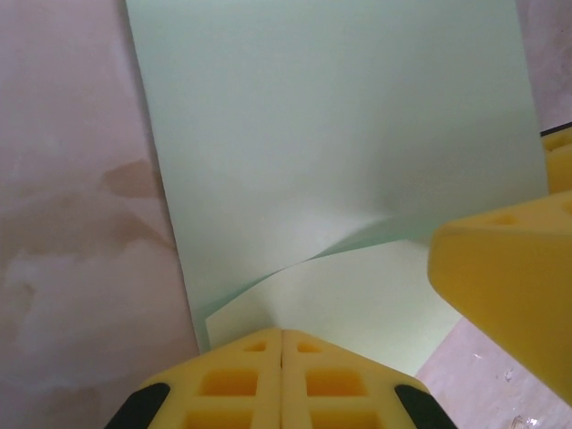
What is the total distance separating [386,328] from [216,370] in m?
0.07

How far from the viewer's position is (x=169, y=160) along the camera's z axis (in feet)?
0.24

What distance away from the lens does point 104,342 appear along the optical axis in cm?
7.4

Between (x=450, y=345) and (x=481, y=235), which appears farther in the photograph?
(x=450, y=345)

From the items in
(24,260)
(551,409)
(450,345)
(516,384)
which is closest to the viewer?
(24,260)

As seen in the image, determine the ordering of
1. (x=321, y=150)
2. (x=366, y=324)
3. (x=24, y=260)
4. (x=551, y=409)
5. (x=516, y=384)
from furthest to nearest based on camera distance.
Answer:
(x=551, y=409), (x=516, y=384), (x=366, y=324), (x=321, y=150), (x=24, y=260)

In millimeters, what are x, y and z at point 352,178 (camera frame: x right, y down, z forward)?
(18, -10, 98)

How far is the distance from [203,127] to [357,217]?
5.0 centimetres

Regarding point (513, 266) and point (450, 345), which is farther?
point (450, 345)

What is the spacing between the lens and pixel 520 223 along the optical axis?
6.6 cm

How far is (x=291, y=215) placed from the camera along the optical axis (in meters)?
0.09

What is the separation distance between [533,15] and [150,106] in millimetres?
136

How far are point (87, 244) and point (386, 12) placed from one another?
0.09 m

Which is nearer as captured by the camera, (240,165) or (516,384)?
(240,165)

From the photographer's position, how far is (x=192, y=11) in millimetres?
69

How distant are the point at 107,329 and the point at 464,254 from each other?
0.08m

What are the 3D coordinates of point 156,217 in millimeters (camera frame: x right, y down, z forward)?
(-27, 1, 74)

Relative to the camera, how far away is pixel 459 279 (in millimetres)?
79

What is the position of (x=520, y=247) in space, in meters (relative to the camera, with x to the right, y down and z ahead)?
(0.042, 0.006, 0.064)

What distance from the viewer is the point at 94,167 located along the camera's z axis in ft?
0.22

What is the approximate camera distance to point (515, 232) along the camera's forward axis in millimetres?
65

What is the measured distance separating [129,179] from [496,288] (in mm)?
75

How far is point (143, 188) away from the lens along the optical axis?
72mm
